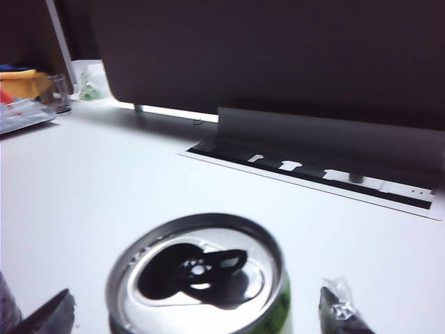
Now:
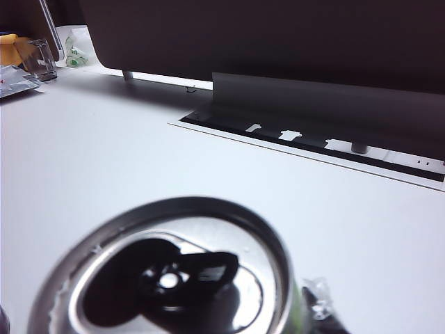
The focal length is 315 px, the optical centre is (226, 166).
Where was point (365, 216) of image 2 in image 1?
[359, 241]
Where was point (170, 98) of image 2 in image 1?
[178, 130]
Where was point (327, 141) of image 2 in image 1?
[325, 171]
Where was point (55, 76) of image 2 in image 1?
[69, 109]
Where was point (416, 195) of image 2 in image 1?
[408, 222]
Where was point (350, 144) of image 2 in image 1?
[347, 174]
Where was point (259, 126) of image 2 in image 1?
[261, 157]
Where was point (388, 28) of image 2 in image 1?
[378, 69]
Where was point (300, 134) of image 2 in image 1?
[300, 164]
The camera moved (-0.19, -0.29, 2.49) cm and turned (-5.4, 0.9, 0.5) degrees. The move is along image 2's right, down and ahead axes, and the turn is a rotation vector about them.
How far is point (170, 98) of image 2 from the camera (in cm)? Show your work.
Match in image 1: (178, 130)
Lens distortion: small
Corrected for the turn = (178, 130) rotated by (5.4, -0.9, -0.5) degrees = (172, 100)
Shift in x = 172 - 170 = 2 px, too small to triangulate
Estimated depth: about 61.6 cm
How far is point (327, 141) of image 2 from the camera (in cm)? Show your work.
Match in image 1: (325, 171)
Lens distortion: small
Corrected for the turn = (325, 171) rotated by (5.4, -0.9, -0.5) degrees = (320, 140)
Shift in x = 320 - 327 = -7 px, too small to triangulate
Estimated depth: about 39.9 cm
